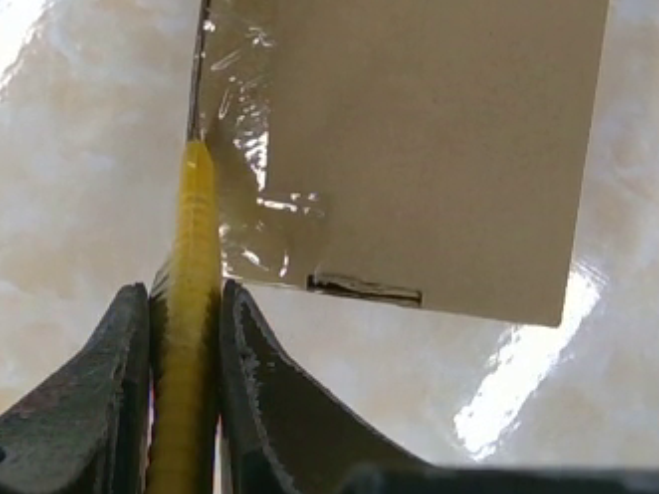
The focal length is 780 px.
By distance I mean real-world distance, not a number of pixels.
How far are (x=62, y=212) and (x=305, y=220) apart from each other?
109mm

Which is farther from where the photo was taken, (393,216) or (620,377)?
(620,377)

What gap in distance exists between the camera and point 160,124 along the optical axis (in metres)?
0.266

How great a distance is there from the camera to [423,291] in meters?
0.210

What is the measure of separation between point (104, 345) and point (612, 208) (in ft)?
0.665

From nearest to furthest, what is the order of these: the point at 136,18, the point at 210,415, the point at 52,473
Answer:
the point at 52,473
the point at 210,415
the point at 136,18

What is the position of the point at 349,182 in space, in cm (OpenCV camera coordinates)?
(0.5, -1.7, 20.7)

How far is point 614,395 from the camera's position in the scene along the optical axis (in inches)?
10.84

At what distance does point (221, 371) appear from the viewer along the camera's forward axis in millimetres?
111

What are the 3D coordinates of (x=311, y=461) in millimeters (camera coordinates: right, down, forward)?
(-2, 20, 75)

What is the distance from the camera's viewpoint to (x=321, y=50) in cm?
20.3

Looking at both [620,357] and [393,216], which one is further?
[620,357]

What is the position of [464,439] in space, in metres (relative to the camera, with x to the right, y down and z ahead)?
(0.045, 0.065, 0.278)

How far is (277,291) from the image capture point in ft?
0.897

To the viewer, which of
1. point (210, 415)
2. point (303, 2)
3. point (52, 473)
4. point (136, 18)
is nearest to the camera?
point (52, 473)

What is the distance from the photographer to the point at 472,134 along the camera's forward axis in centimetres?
20.5

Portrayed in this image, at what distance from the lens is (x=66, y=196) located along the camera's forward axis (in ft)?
0.887

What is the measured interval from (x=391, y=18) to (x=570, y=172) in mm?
59

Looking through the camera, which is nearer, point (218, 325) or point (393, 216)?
point (218, 325)

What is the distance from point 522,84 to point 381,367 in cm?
11.4

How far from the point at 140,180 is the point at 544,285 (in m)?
0.139

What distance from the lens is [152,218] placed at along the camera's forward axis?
10.66 inches

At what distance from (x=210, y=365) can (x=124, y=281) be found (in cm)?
15.9
